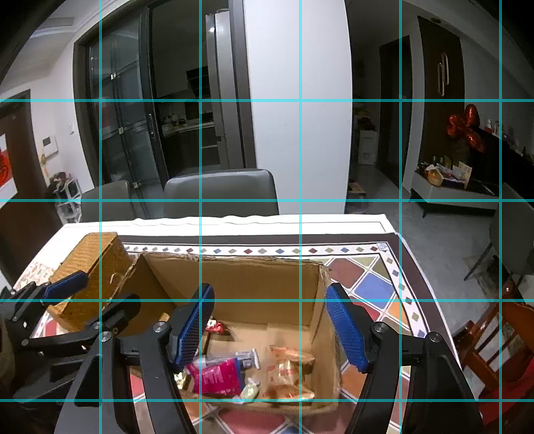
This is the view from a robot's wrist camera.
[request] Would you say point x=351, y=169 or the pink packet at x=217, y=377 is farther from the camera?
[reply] point x=351, y=169
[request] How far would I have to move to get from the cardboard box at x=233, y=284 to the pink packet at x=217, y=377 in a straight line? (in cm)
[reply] about 12 cm
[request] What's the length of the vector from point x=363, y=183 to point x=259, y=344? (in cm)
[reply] about 262 cm
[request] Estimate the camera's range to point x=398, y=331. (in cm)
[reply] about 26 cm
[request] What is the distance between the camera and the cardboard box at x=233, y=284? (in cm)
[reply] about 24 cm
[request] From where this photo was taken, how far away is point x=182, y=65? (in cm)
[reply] about 232 cm
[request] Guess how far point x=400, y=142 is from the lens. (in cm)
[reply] about 218 cm
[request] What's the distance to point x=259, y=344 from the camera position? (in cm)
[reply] about 27 cm
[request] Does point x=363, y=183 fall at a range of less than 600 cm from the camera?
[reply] yes
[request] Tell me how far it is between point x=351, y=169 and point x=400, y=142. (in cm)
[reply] about 90 cm
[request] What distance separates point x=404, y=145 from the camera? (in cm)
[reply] about 207 cm
